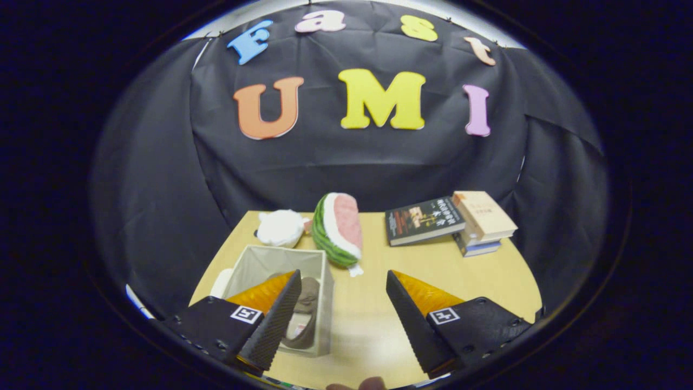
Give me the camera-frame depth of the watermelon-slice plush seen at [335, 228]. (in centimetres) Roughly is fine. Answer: 47 cm
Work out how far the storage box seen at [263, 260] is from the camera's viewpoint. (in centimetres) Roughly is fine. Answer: 38 cm
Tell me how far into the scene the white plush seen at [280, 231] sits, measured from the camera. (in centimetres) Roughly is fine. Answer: 50 cm
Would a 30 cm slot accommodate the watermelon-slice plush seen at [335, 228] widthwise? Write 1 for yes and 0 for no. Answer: 1
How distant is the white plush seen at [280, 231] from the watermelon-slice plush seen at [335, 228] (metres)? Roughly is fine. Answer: 0.18 m
